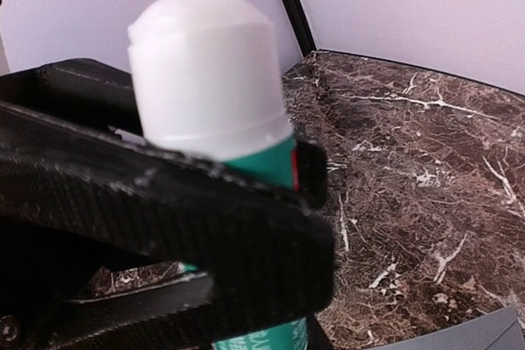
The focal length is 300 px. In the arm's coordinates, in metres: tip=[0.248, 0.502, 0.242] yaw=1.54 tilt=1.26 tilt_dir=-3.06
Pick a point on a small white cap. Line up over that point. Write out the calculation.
Small white cap: at (203, 52)
Spot straight below the gripper: (262, 321)
Error right in the image ≈ 0.024 m (measured in the arm's xy plane; from this camera angle, the point appears left of the landing spot)
Error up in the image ≈ 0.004 m
Image right, in the arm's axes = (cos(yaw), sin(yaw)) = (cos(1.54), sin(1.54)) = (0.031, 1.000)
Image up, in the arm's axes = (-sin(yaw), cos(yaw)) = (-1.000, 0.031)
Move = error right × image right + error up × image up = 0.024 × (0.031, 1.000) + 0.004 × (-1.000, 0.031) = (-0.003, 0.024) m
Goal = tip + move = (0.248, 0.502) + (-0.003, 0.024) = (0.245, 0.526) m
Distance to move = √((-0.003)² + 0.024²) = 0.024 m
Lined up before moving (within 0.02 m)? 0.024 ≥ 0.02, so no
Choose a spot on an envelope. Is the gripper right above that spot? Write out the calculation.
Envelope: at (484, 347)
Spot straight below the gripper: (262, 321)
Error right in the image ≈ 0.145 m
Error up in the image ≈ -0.009 m
Image right, in the arm's axes = (cos(yaw), sin(yaw)) = (cos(1.54), sin(1.54)) = (0.031, 1.000)
Image up, in the arm's axes = (-sin(yaw), cos(yaw)) = (-1.000, 0.031)
Move = error right × image right + error up × image up = 0.145 × (0.031, 1.000) + (-0.009) × (-1.000, 0.031) = (0.013, 0.145) m
Goal = tip + move = (0.248, 0.502) + (0.013, 0.145) = (0.261, 0.647) m
Distance to move = √(0.013² + 0.145²) = 0.146 m
Lined up (within 0.02 m)? 0.146 ≥ 0.02, so no
